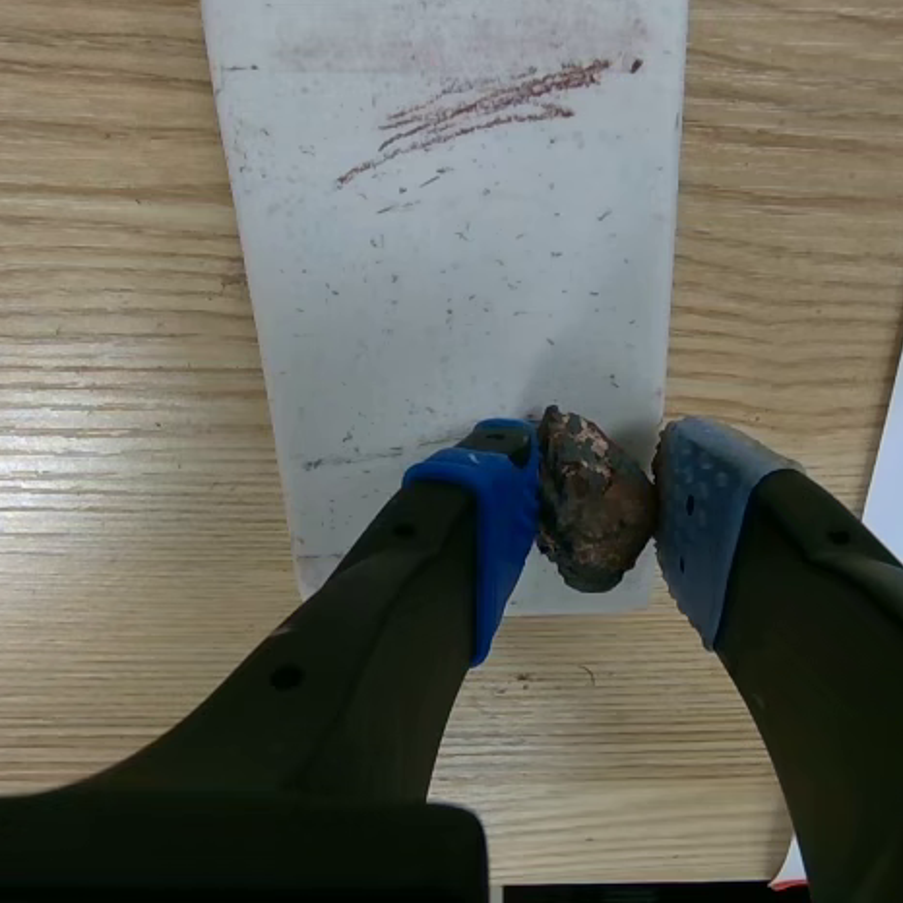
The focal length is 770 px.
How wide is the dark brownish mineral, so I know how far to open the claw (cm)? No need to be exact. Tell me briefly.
The estimated width of the dark brownish mineral is 2 centimeters.
